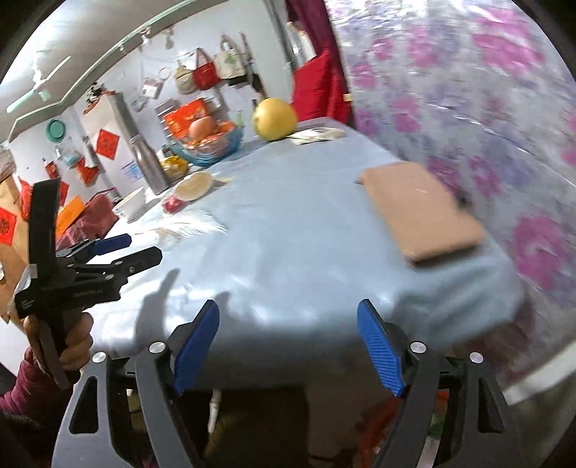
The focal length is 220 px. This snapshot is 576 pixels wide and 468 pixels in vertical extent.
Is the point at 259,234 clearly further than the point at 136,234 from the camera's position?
No

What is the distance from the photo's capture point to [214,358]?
0.552 ft

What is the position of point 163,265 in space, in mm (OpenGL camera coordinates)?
(-181, -31, -281)

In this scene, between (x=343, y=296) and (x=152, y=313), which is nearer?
(x=343, y=296)

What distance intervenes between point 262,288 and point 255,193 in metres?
0.203

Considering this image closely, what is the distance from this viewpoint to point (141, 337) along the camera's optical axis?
7.47 inches

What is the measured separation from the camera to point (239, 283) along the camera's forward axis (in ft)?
0.695

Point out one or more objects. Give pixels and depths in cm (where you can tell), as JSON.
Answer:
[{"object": "yellow pomelo", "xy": [274, 119], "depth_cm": 54.4}, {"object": "blue glass fruit bowl", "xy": [210, 146]}, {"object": "floral curtain", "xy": [486, 90]}, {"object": "wrapper", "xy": [172, 203], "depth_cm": 41.0}, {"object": "white scrap", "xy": [196, 226], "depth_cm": 33.6}, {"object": "cream bowl", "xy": [194, 185], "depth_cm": 41.8}]

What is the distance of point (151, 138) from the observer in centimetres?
209.9

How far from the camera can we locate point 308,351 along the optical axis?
156mm

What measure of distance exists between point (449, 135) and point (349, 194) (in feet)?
0.848

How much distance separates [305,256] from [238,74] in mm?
2466

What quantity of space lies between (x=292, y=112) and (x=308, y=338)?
0.606 meters

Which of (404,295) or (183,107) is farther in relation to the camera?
(183,107)

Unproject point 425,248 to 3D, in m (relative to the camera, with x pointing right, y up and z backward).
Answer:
(0.106, -0.004, -0.150)

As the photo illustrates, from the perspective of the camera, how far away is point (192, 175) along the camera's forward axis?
0.411 metres

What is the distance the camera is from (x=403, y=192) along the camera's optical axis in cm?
21.3

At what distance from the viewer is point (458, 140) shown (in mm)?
276
